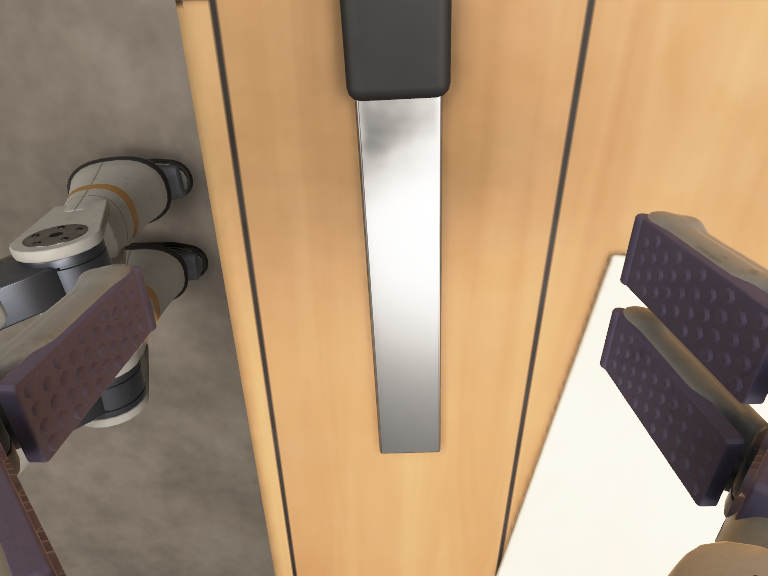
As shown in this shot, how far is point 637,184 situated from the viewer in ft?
0.610

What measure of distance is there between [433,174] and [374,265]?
0.043 meters

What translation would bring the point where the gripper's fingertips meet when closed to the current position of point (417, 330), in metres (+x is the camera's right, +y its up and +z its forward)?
(0.015, -0.016, 0.083)

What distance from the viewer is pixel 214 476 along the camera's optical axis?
1318 millimetres

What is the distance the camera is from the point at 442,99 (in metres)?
0.171

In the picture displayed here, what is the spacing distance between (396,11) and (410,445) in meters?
0.185

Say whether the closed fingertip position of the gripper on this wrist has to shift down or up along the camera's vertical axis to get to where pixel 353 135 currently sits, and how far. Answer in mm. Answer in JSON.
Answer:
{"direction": "up", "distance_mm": 56}

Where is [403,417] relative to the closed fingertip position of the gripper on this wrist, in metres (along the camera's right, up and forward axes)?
(0.009, -0.059, 0.106)

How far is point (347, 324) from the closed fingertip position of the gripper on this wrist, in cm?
8.8

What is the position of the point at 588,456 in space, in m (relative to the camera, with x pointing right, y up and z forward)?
(0.101, -0.083, 0.247)

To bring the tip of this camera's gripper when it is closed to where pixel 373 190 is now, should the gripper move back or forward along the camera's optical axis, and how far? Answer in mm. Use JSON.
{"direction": "forward", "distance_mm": 54}

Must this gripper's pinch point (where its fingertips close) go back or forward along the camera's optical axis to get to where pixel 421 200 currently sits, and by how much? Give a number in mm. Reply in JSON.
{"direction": "forward", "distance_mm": 56}

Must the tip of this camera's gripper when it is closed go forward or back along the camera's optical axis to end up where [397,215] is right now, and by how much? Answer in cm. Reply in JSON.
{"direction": "forward", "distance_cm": 5.9}

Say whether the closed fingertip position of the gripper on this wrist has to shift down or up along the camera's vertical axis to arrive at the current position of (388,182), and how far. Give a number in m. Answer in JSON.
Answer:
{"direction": "up", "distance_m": 0.040}

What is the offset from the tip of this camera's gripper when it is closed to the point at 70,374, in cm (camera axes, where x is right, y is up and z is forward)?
(-6.1, -1.5, -3.3)

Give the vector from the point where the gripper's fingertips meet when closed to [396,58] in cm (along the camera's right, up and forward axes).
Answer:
(0.4, 7.4, 2.8)

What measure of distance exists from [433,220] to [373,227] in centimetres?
2.3

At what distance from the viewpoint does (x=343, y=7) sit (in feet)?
0.503

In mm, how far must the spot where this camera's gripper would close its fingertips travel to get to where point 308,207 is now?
74

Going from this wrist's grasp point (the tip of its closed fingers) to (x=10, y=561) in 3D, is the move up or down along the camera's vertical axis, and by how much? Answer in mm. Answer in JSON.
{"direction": "down", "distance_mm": 29}
